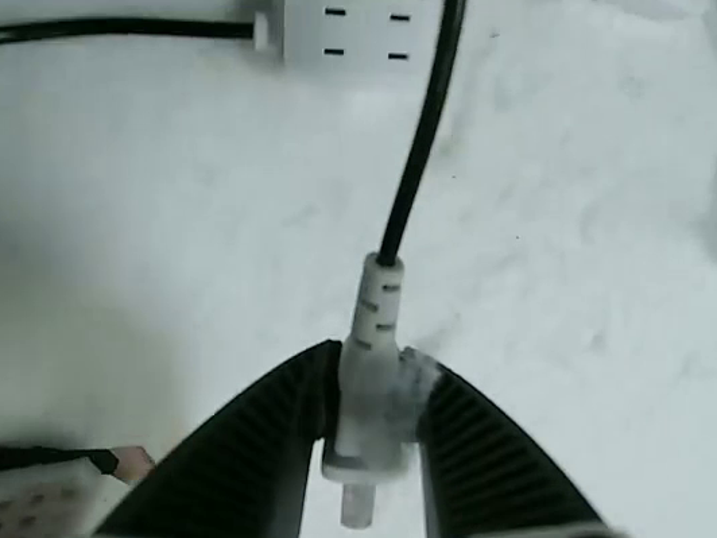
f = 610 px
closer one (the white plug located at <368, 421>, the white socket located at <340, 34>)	The white plug.
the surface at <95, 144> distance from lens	21.7 cm.
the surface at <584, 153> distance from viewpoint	24.5 cm.
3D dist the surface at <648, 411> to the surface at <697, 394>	2.6 cm.
